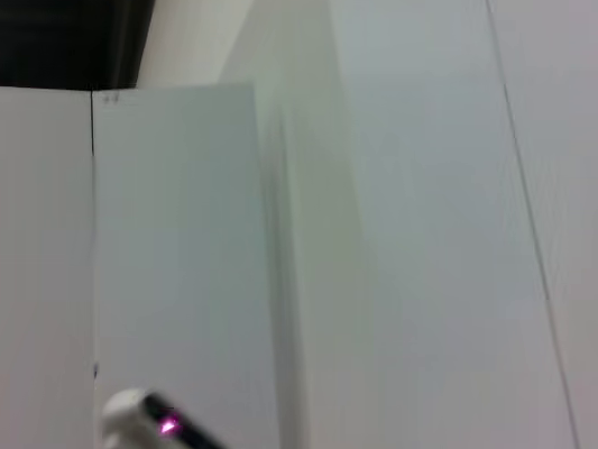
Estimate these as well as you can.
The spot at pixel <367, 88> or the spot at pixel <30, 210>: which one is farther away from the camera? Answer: spot at pixel <30, 210>
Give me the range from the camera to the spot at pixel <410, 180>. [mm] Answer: 847
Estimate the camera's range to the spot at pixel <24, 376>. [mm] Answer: 1239
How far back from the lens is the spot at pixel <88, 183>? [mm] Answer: 1288
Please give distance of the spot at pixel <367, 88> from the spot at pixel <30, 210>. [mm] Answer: 706
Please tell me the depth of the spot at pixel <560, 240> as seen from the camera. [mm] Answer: 621
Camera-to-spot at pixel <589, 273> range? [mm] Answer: 591
